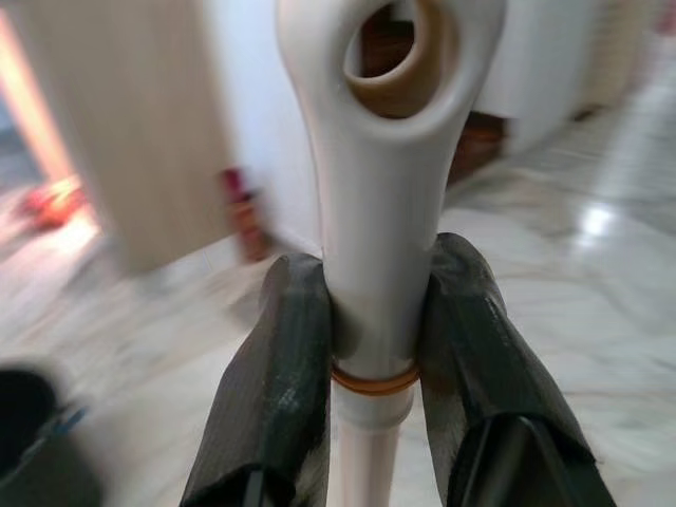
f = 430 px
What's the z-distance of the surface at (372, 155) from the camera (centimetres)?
6.2cm
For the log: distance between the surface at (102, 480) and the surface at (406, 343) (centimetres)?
102.4cm
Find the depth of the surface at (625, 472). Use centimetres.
85.3cm
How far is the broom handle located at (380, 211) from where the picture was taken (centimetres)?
6.6cm
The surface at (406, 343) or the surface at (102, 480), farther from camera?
the surface at (102, 480)
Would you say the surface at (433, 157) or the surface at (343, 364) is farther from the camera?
the surface at (343, 364)
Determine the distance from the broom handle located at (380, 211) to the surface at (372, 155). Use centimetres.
0.9cm
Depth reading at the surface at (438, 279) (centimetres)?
7.8cm
